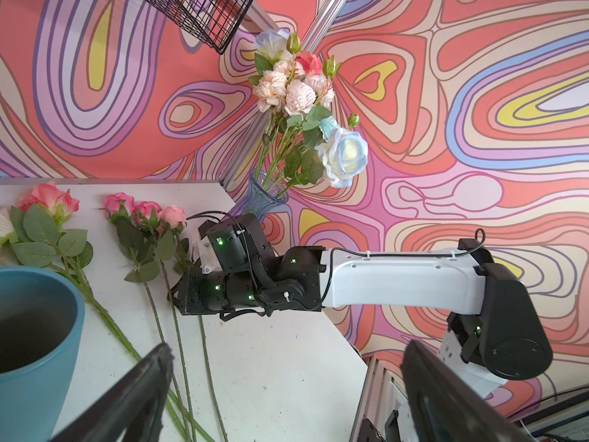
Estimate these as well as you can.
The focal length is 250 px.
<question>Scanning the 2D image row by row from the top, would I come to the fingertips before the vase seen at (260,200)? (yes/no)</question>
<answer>No.</answer>
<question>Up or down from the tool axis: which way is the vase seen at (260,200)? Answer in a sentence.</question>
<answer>In the gripper's own frame, pointing straight at the vase seen at (260,200) requires the gripper to move down.</answer>
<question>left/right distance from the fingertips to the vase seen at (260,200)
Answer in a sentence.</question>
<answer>It's 0.047 meters left.</answer>
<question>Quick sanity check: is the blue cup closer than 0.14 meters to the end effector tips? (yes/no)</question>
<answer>No</answer>
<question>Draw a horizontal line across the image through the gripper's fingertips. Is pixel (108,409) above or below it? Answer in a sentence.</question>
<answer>In the image, pixel (108,409) is below the gripper's fingertips.</answer>
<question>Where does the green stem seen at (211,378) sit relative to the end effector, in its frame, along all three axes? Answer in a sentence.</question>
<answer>The green stem seen at (211,378) is 0.120 meters left, 0.314 meters down and 0.191 meters forward.</answer>
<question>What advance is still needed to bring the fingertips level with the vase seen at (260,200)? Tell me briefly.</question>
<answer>0.406 meters ahead.</answer>
